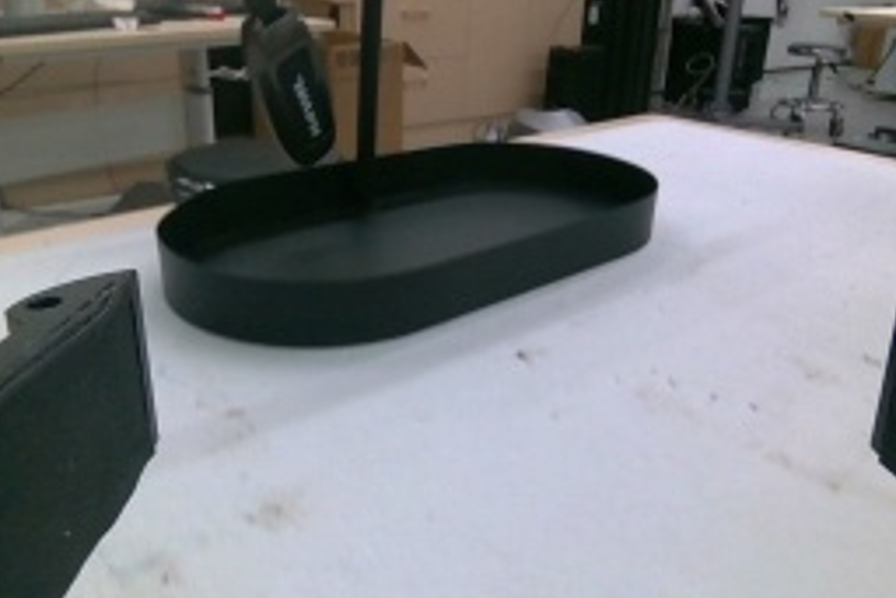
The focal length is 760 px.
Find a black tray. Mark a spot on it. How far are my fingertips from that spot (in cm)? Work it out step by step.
Where the fingertips would meet: at (502, 312), depth: about 11.4 cm
Black tray: at (348, 253), depth: about 40.8 cm
Ahead = object depth - fingertip depth = 40.8 - 11.4 = 29.4 cm
Right of the fingertips: about -5.8 cm
Down from the fingertips: about -1.2 cm
Straight-line distance = sqrt(ahead^2 + right^2 + down^2) = sqrt(29.4^2 + (-5.8)^2 + (-1.2)^2) = 30.0 cm
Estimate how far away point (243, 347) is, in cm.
30.7
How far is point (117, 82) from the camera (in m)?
2.409
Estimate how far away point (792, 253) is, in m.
0.431
